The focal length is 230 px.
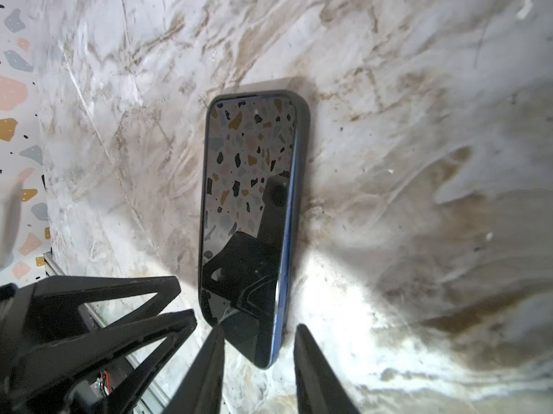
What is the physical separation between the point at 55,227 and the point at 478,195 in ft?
1.951

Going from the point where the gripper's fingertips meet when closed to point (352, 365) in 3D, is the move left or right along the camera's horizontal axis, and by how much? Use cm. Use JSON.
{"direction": "right", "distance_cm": 4.7}

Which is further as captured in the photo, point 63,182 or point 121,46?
point 63,182

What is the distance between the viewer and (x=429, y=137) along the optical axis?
9.7 cm

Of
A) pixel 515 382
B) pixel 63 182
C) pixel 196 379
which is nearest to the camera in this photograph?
pixel 196 379

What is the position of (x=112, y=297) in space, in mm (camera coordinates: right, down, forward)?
(-108, 55, 145)

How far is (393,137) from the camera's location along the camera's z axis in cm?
10.3

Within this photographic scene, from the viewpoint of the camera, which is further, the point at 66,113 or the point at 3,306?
the point at 66,113

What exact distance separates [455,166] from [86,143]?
1.226ft

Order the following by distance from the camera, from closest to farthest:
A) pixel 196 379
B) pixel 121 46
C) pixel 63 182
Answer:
pixel 196 379 → pixel 121 46 → pixel 63 182

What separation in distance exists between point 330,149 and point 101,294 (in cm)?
16.1

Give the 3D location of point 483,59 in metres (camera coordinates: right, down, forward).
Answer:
(0.072, -0.048, 0.086)

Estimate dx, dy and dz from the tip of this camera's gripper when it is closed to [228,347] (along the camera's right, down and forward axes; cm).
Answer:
(-2.9, 5.2, 8.4)

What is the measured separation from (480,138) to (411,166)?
22mm

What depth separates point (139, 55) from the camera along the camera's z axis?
0.648ft

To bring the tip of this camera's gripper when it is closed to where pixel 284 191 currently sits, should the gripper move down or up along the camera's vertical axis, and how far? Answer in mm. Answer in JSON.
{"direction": "up", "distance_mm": 57}

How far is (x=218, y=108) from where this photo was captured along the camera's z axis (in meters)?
0.143

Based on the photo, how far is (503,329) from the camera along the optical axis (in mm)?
92

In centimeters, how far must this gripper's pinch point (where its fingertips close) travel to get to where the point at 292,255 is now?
4.8

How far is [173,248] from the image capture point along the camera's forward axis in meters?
0.203

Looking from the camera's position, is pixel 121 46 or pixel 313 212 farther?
pixel 121 46

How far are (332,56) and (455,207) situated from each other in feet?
0.269

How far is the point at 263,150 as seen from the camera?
0.127 meters

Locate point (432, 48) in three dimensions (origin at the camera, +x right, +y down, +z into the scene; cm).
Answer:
(5.9, -5.7, 9.3)

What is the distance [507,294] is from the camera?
9.1cm

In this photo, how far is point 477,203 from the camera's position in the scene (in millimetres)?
92
